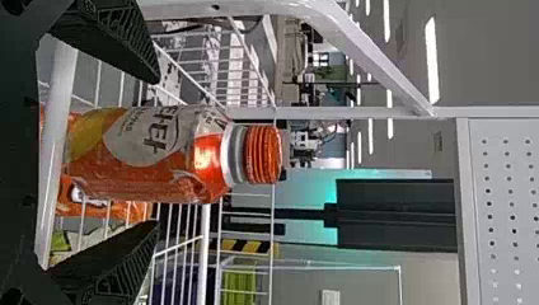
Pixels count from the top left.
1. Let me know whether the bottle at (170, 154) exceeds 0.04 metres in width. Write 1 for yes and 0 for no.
1
